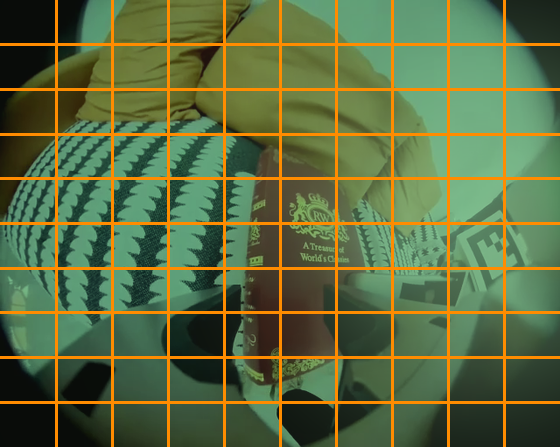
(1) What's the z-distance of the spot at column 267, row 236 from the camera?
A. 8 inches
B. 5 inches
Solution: B.
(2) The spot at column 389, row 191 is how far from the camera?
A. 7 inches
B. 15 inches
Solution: B.
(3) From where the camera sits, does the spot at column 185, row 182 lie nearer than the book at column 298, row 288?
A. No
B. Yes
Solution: A.
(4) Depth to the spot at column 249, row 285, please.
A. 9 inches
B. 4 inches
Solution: B.
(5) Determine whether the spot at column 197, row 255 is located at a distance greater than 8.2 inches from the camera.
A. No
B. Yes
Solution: A.
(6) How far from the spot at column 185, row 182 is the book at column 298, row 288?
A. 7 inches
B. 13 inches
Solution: A.
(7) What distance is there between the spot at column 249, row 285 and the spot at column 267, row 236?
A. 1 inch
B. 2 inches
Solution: B.
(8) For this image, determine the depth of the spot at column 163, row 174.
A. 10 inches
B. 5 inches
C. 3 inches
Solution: B.
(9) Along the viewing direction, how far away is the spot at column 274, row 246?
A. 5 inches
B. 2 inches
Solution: A.
